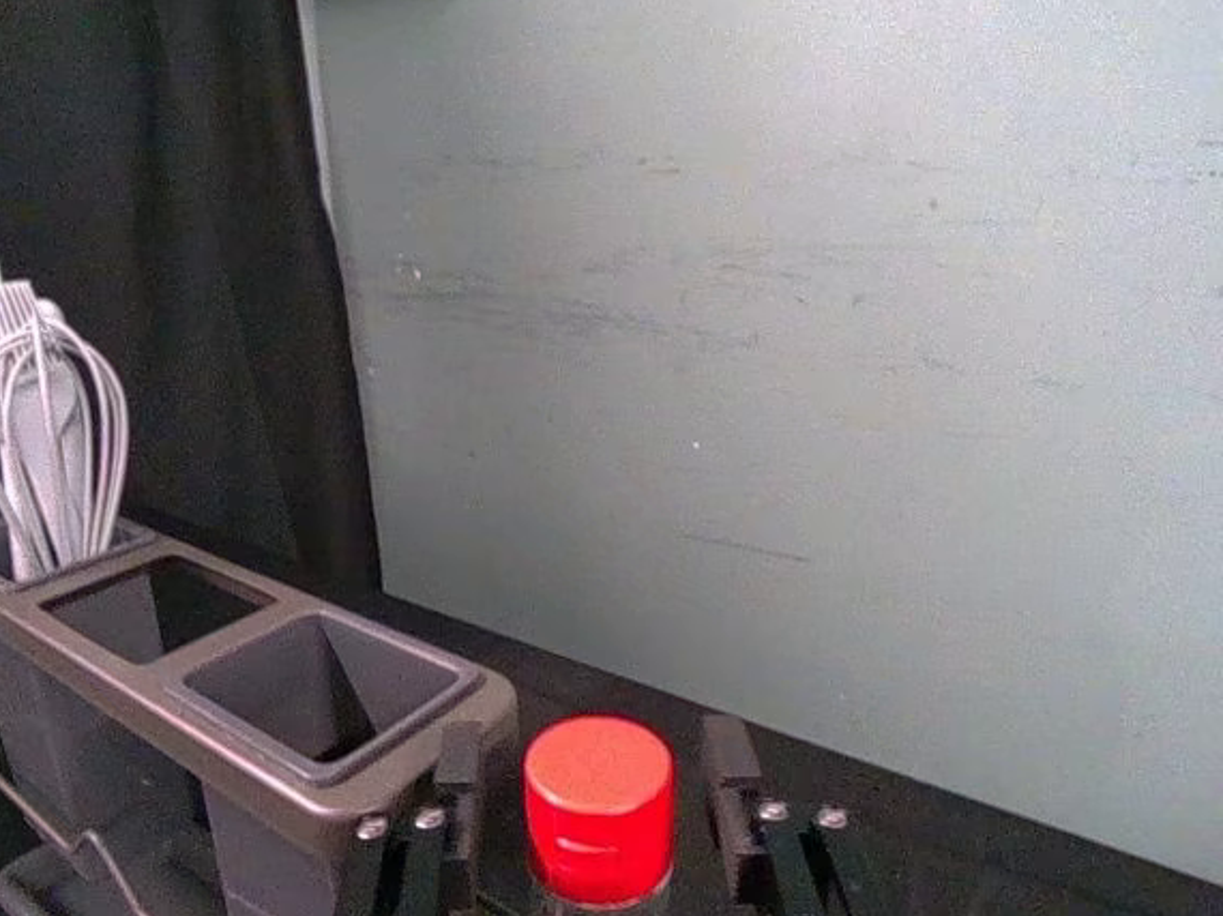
> How far does the camera sit from the red cap @ <597, 805>?
Roughly 15.4 cm
> To grasp the red cap @ <597, 805>, what opening width is needed?
Roughly 2.9 cm
> How far into the scene is the dark curtain @ <84, 159>, counting from the camera?
Roughly 79.6 cm
